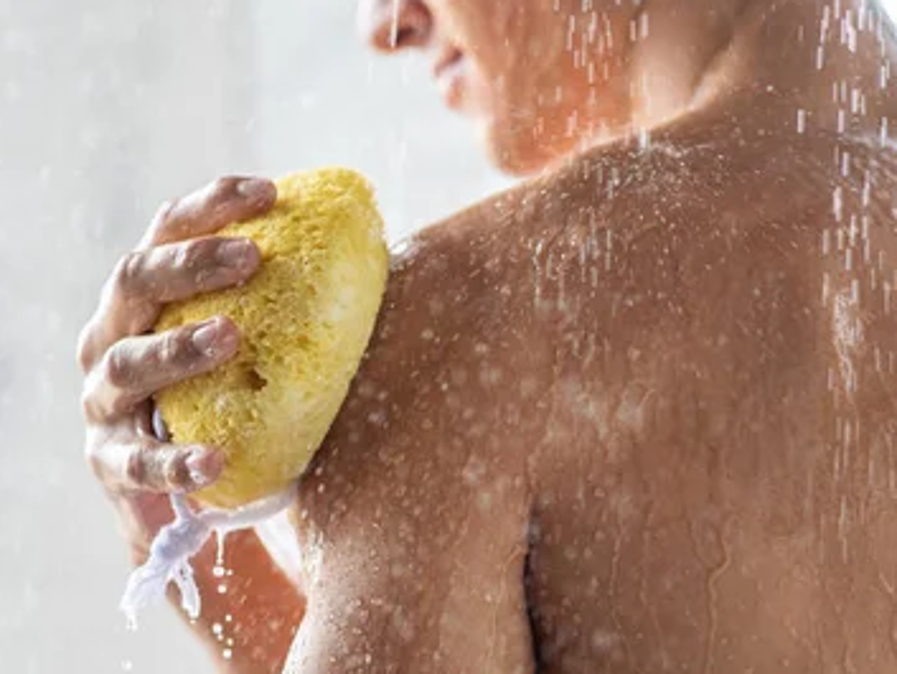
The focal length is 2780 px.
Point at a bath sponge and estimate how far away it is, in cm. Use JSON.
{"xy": [273, 367], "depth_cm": 95.1}
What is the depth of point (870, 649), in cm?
95.7
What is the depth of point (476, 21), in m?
1.10
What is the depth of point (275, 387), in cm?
95.0
